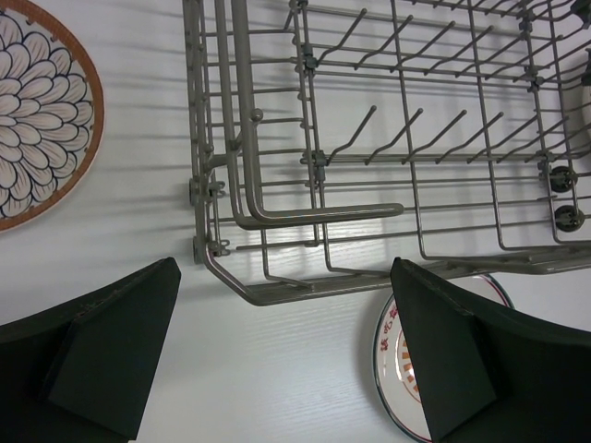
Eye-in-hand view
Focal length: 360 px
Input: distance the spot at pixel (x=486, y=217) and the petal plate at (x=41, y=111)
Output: 48.5 centimeters.
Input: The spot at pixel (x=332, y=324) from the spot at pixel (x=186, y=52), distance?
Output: 31.3 centimeters.
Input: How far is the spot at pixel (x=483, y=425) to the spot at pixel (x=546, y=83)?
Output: 53.3 centimeters.
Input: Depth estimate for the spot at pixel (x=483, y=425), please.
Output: 7.8 centimeters.
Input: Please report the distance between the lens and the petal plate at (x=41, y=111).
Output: 30.8 centimeters.
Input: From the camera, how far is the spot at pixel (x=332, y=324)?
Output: 38.2 centimeters.
